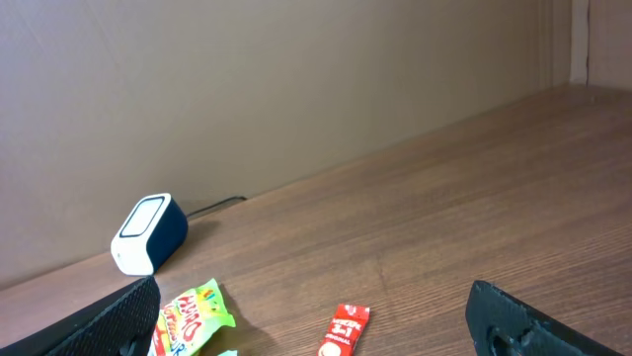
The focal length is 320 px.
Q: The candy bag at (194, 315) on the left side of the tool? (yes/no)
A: Yes
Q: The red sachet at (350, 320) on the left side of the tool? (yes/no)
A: No
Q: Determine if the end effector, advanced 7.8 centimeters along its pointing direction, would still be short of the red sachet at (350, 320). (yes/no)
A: Yes
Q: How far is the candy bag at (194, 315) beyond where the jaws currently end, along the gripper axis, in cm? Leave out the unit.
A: 17.6
